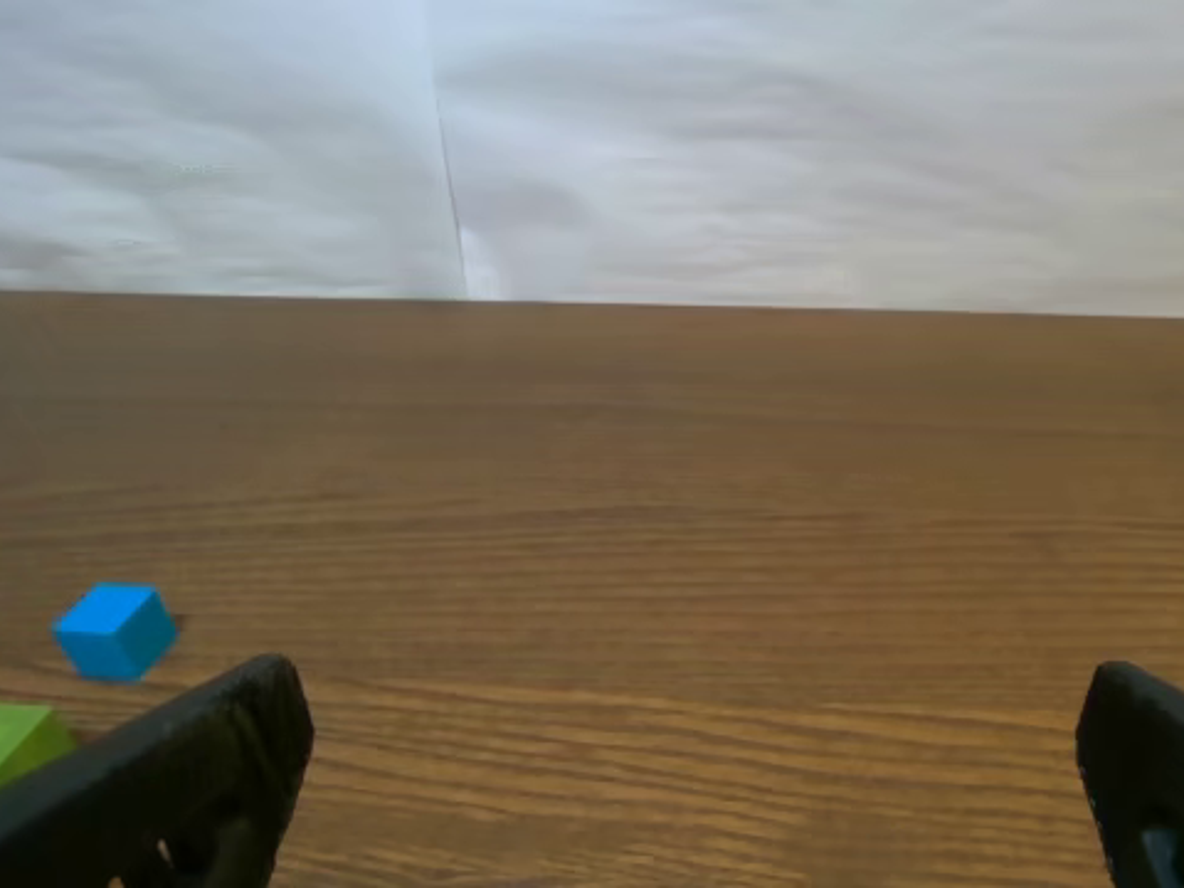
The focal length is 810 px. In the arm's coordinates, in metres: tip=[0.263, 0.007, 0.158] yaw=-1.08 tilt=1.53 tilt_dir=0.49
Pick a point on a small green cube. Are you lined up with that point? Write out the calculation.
Small green cube: at (11, 738)
Spot straight below the gripper: below the image
Offset right in the image ~ -0.228 m
Offset up in the image ~ 0.105 m
Image right, in the arm's axes = (cos(yaw), sin(yaw)) = (cos(-1.08), sin(-1.08)) = (0.471, -0.882)
Image up, in the arm's axes = (-sin(yaw), cos(yaw)) = (0.882, 0.471)
Move = offset right * image right + offset up * image up = -0.228 * (0.471, -0.882) + 0.105 * (0.882, 0.471) = (-0.015, 0.251) m
Target = tip + move = (0.263, 0.007) + (-0.015, 0.251) = (0.248, 0.258) m
Length of the move = sqrt((-0.015)**2 + 0.251**2) = 0.251 m
Lined up (within 0.02 m)? 0.251 >= 0.02, so no
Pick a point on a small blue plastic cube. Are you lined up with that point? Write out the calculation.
Small blue plastic cube: at (114, 632)
Spot straight below the gripper: below the image
Offset right in the image ~ -0.228 m
Offset up in the image ~ 0.156 m
Image right, in the arm's axes = (cos(yaw), sin(yaw)) = (cos(-1.08), sin(-1.08)) = (0.471, -0.882)
Image up, in the arm's axes = (-sin(yaw), cos(yaw)) = (0.882, 0.471)
Move = offset right * image right + offset up * image up = -0.228 * (0.471, -0.882) + 0.156 * (0.882, 0.471) = (0.030, 0.275) m
Target = tip + move = (0.263, 0.007) + (0.030, 0.275) = (0.293, 0.282) m
Length of the move = sqrt(0.030**2 + 0.275**2) = 0.277 m
Lined up (within 0.02 m)? 0.277 >= 0.02, so no
